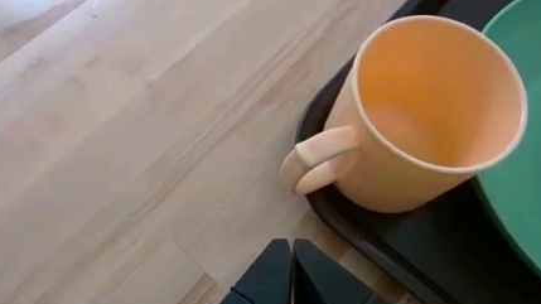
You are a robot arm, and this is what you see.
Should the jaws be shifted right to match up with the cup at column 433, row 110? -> yes
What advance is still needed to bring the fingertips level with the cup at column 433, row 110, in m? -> 0.165 m
